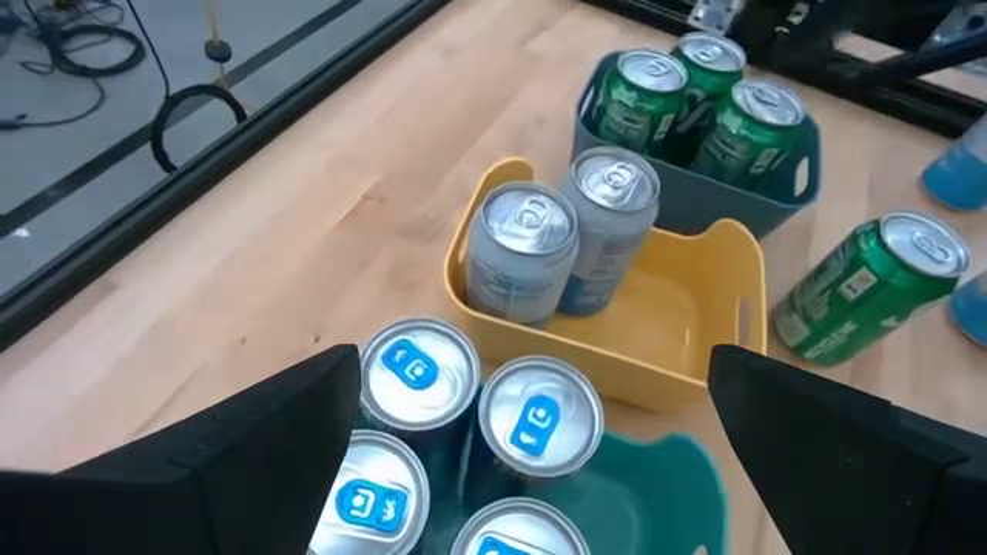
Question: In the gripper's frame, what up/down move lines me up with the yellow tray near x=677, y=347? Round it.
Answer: down: 0.12m

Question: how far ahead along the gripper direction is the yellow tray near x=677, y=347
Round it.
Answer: 0.25m

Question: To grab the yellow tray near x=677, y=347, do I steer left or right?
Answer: right

